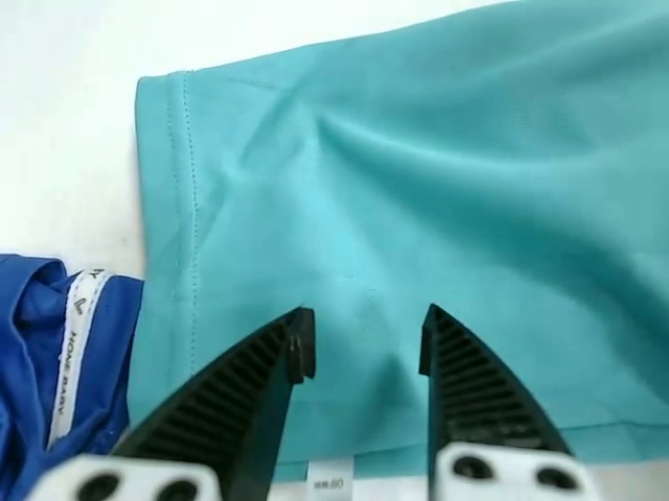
Estimate the distance that separates the spot at pixel [115, 84] and the spot at pixel [60, 335]. In centimeters, please. Tell me briefly.
About 11.3 cm apart.

How far into the scene is the spot at pixel [60, 335], counting from the camera? In centimeters, please. Tell me briefly.
Close to 16.9 cm.

The spot at pixel [382, 311] and the spot at pixel [447, 435]: distance? In centimeters, please. Tell me briefly.
Straight line: 7.6 cm.

Estimate how far from the lens the spot at pixel [447, 435] is. In centimeters, please. Tell me briefly.
Around 8.3 cm.

Which of the spot at pixel [20, 300] or the spot at pixel [115, 84] is the shorter distance from the camera? Answer in a sentence.
The closer one is the spot at pixel [20, 300].

